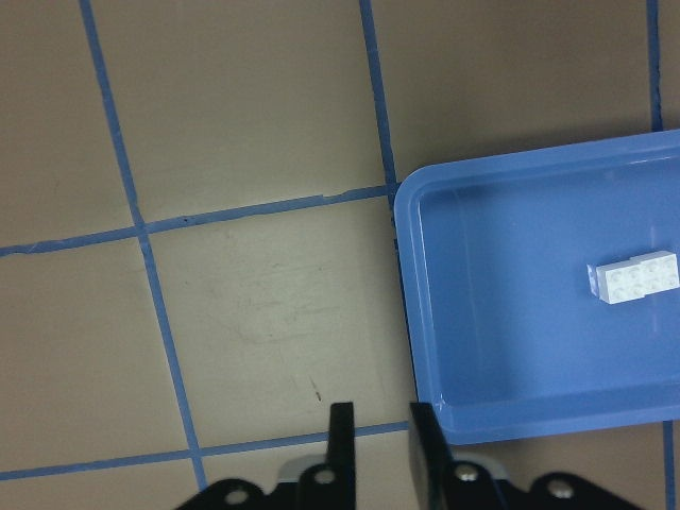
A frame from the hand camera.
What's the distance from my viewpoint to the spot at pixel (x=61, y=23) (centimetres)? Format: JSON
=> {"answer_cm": 43.7}
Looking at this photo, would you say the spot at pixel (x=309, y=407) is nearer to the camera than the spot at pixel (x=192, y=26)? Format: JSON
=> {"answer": false}
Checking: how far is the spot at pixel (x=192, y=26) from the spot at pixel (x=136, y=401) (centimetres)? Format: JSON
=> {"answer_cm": 36.9}
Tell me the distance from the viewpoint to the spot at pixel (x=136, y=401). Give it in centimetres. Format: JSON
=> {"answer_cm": 50.8}
